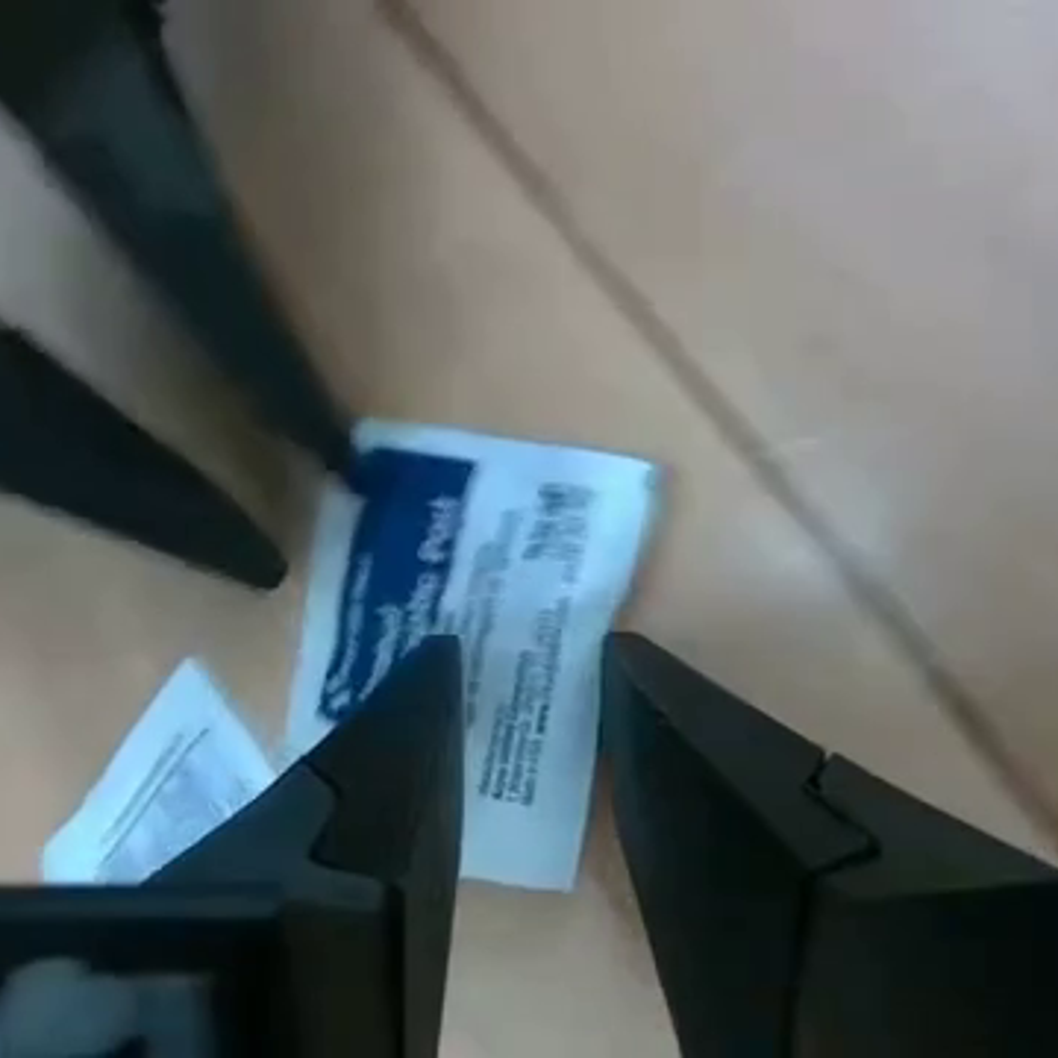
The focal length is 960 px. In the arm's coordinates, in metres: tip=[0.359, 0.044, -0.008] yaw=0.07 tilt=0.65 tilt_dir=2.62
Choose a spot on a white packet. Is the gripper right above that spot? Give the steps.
White packet: pixel (483, 548)
Spot straight below the gripper: (554, 690)
Gap right in the picture ≈ -0.010 m
Gap up in the picture ≈ 0.016 m
Picture right, in the arm's axes = (cos(yaw), sin(yaw)) = (cos(0.07), sin(0.07)) = (0.998, 0.070)
Picture up, in the arm's axes = (-sin(yaw), cos(yaw)) = (-0.070, 0.998)
Move = gap right × picture right + gap up × picture up = -0.010 × (0.998, 0.070) + 0.016 × (-0.070, 0.998) = (-0.011, 0.015) m
New position = tip + move = (0.359, 0.044) + (-0.011, 0.015) = (0.348, 0.059) m
Distance to move = √((-0.011)² + 0.015²) = 0.019 m
Lined up (within 0.02 m)? 0.019 < 0.02, so yes
